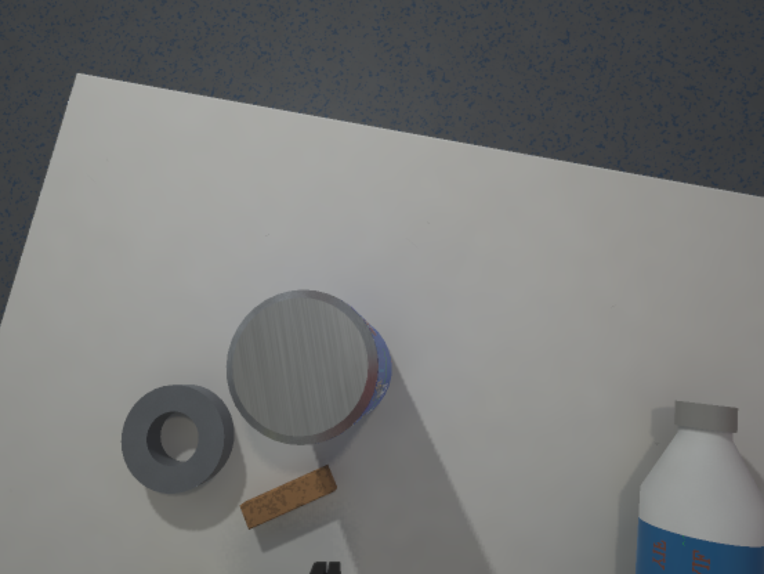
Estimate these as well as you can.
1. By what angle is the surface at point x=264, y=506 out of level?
roughly 0°
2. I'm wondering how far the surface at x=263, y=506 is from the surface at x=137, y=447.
roughly 84 millimeters
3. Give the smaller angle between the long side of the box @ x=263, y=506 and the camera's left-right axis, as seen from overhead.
roughly 24°
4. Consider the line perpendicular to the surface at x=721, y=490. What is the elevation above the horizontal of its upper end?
roughly 61°
